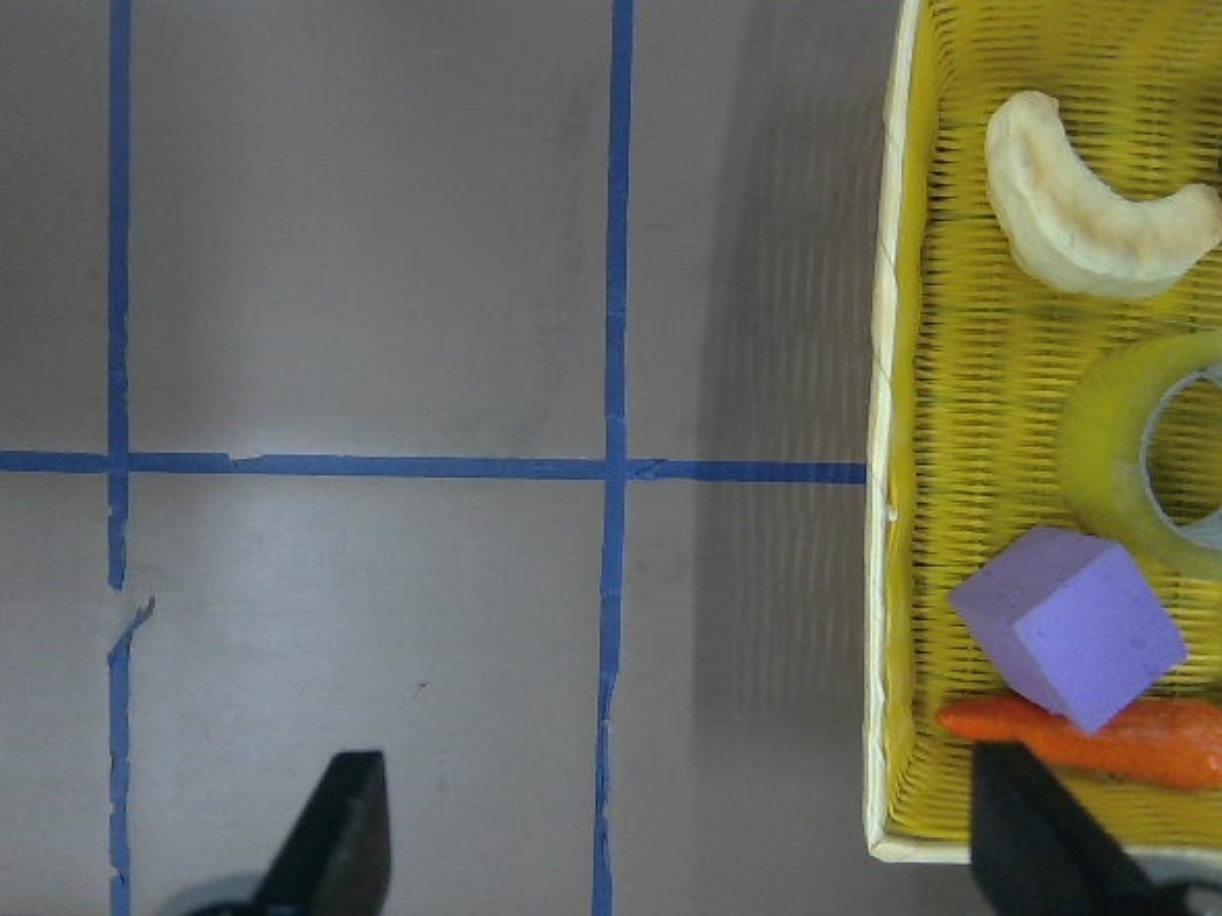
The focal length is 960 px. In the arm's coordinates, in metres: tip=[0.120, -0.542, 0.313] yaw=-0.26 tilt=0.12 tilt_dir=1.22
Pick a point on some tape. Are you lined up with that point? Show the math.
Tape: pixel (1123, 393)
Going straight down, the gripper lands at: (626, 549)
Offset right in the image ≈ 0.218 m
Offset up in the image ≈ 0.070 m
Image right, in the arm's axes = (cos(yaw), sin(yaw)) = (cos(-0.26), sin(-0.26)) = (0.966, -0.257)
Image up, in the arm's axes = (-sin(yaw), cos(yaw)) = (0.257, 0.966)
Move = offset right × image right + offset up × image up = 0.218 × (0.966, -0.257) + 0.070 × (0.257, 0.966) = (0.229, 0.012) m
New position = tip + move = (0.120, -0.542) + (0.229, 0.012) = (0.349, -0.530) m
Length of the move = √(0.229² + 0.012²) = 0.229 m
Lined up (within 0.02 m)? 0.229 ≥ 0.02, so no
